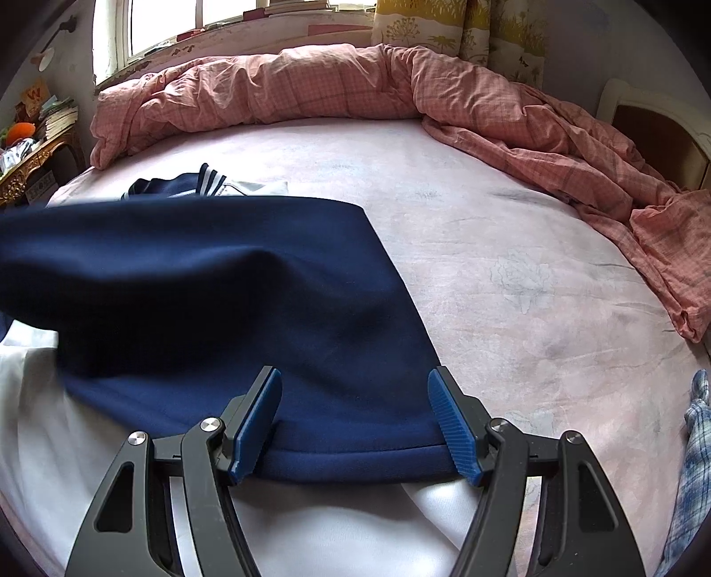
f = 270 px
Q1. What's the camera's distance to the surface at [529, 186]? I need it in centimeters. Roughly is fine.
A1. Roughly 35 cm from the viewpoint.

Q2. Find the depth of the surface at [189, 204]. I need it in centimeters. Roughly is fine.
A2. Roughly 17 cm.

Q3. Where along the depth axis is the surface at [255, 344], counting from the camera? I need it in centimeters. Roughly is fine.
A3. 14 cm.

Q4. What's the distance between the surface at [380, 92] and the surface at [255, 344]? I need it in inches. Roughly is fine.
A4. About 24 in.

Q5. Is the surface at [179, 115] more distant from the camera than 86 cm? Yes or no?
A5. no

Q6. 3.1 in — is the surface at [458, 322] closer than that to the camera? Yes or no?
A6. no

